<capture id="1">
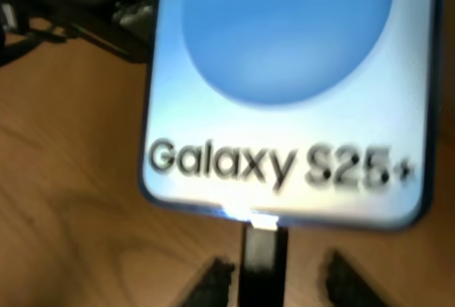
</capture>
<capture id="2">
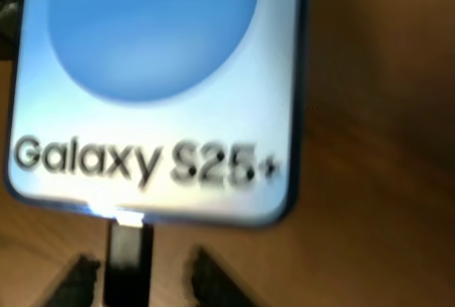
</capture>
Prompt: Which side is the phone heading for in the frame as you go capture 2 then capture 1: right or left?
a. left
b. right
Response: b. right

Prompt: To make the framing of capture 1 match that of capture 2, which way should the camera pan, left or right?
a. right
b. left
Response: a. right

